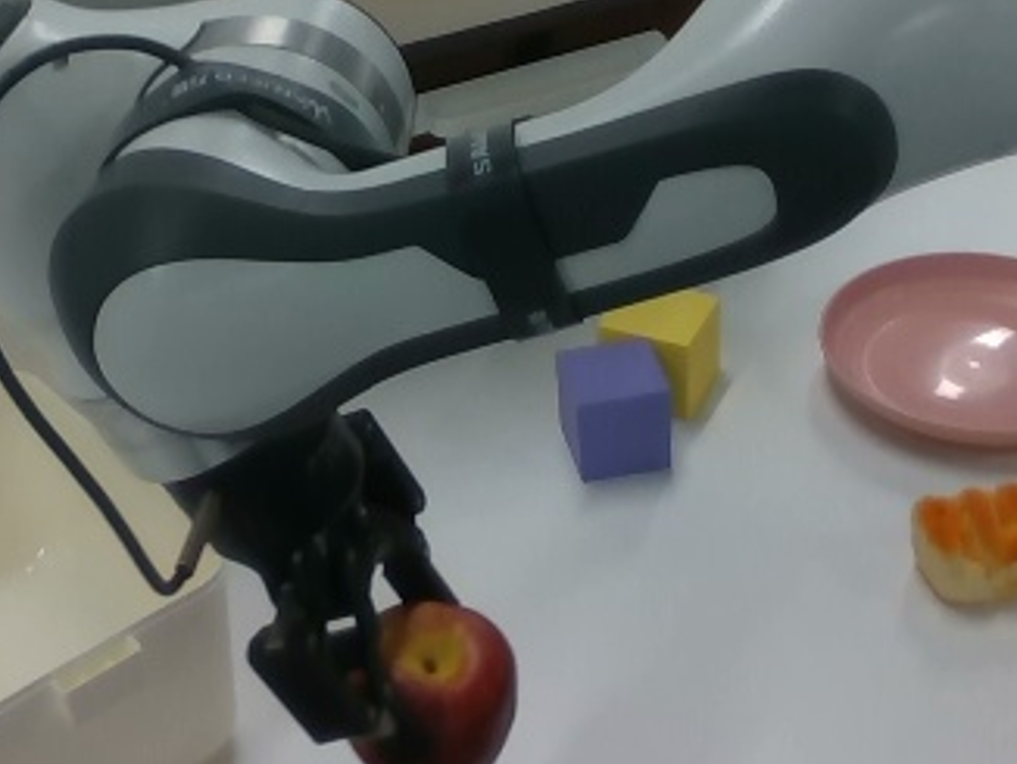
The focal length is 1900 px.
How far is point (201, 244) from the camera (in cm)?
55.7
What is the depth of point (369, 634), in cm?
76.7
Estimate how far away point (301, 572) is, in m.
0.75
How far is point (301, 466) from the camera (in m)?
0.73
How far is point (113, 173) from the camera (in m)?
0.59
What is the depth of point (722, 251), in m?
0.56
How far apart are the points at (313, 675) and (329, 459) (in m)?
0.08
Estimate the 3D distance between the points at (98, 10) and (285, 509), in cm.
20.8
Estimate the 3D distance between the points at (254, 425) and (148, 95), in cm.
11.9
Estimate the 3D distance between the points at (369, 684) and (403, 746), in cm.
3.6
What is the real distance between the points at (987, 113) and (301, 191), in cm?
20.2
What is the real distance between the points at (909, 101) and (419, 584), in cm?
38.6
